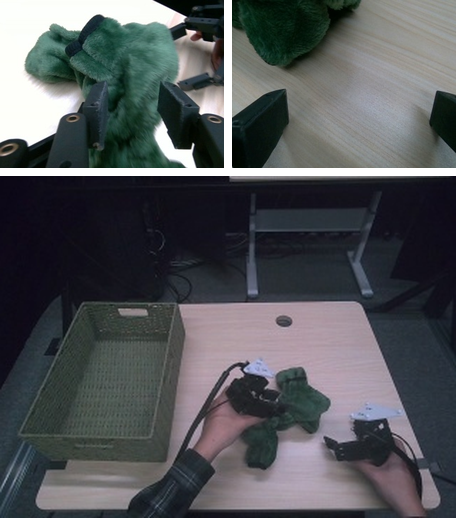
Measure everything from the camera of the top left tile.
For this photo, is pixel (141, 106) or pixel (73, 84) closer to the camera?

pixel (141, 106)

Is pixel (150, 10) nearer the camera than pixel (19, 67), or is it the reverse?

pixel (19, 67)

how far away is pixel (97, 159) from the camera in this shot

4.3 in

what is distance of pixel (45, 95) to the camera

7.1 in

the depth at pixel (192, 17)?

9.5 in

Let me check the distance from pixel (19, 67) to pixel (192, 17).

10.5 in

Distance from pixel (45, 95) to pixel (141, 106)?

4.9 in

